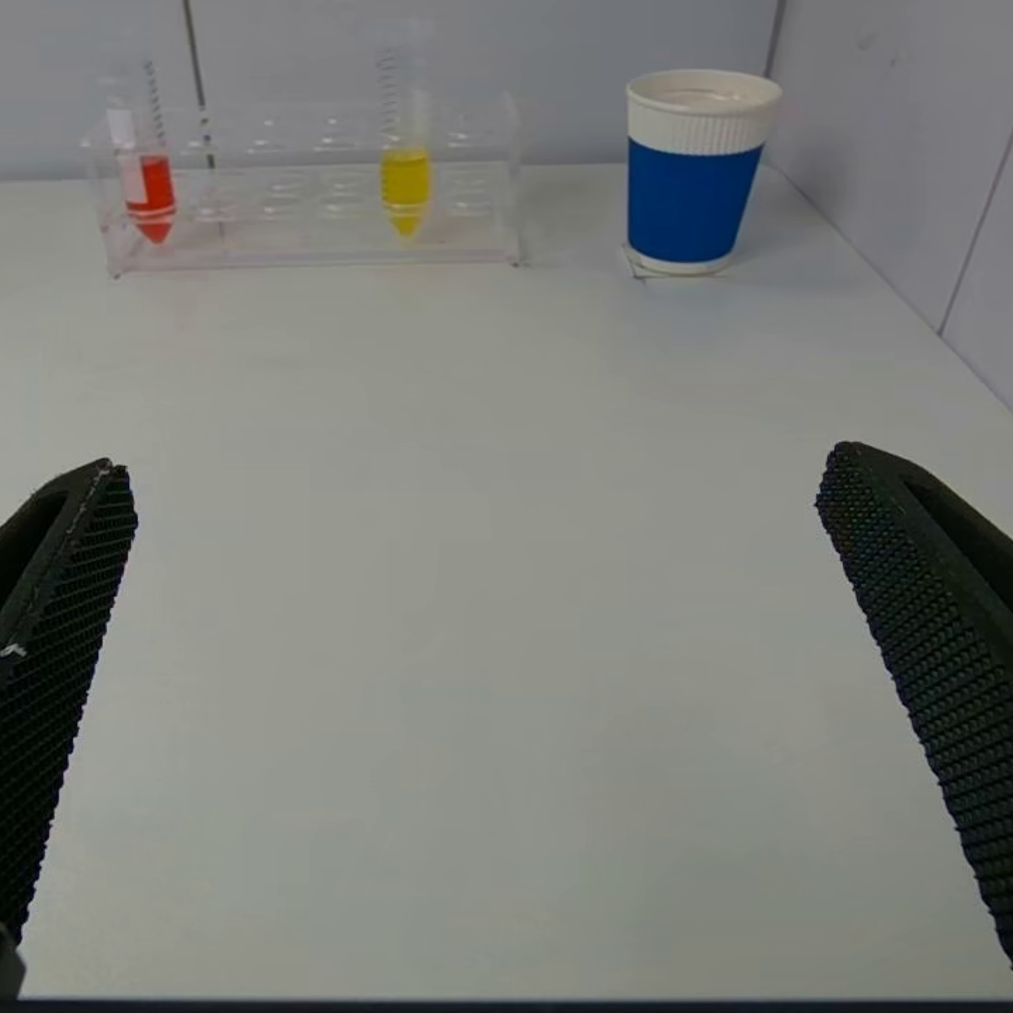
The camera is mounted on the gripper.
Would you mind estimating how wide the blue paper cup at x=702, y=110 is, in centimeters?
~6.3 centimeters
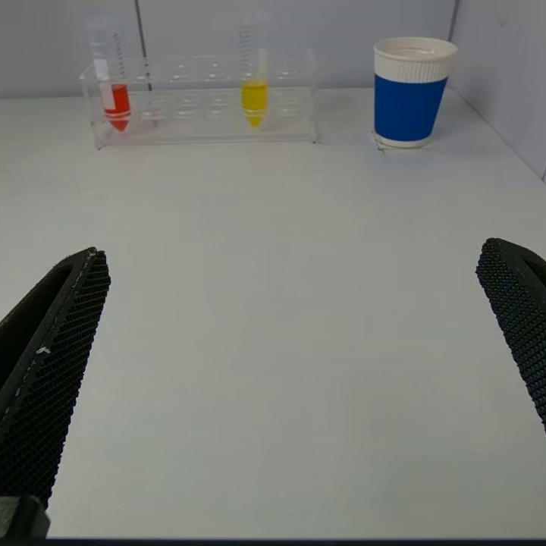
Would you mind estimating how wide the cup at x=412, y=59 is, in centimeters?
~6.2 centimeters
